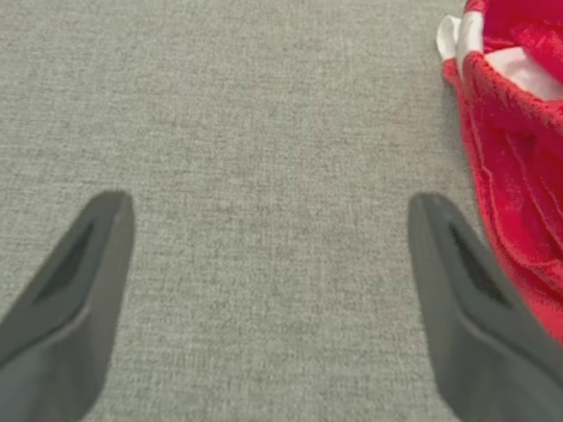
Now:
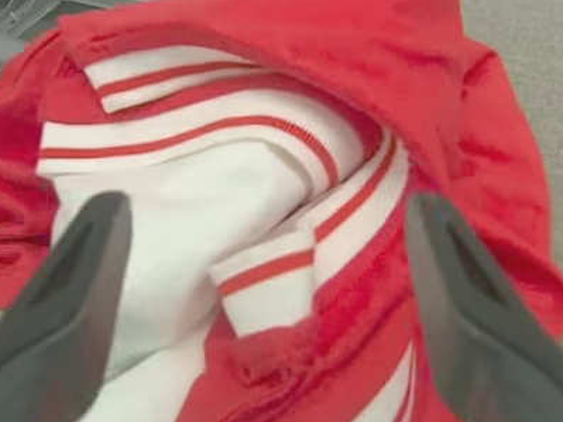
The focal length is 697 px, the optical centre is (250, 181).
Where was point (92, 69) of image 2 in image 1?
out of view
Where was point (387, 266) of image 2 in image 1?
out of view
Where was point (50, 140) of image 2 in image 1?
out of view
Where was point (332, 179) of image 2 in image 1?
out of view
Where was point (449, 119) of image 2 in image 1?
out of view
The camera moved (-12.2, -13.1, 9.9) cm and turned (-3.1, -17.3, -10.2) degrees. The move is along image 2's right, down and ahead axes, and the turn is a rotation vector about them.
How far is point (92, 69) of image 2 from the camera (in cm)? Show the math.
Match in image 1: out of view, so can't triangulate
Depth by eye: about 21.3 cm
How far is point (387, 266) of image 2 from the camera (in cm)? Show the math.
Match in image 1: out of view, so can't triangulate
Depth by eye: about 16.8 cm
